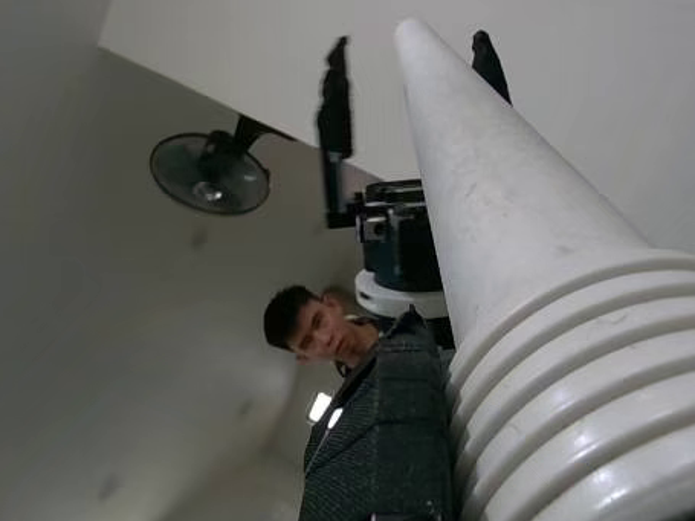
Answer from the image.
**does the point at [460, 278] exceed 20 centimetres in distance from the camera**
No.

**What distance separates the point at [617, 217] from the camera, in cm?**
Approximately 10.8 centimetres.

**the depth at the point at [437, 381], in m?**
Approximately 0.075 metres.

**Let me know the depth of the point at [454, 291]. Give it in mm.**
Approximately 115 millimetres.

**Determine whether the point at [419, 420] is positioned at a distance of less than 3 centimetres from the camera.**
No.

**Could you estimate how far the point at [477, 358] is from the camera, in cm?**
Approximately 7.4 centimetres.

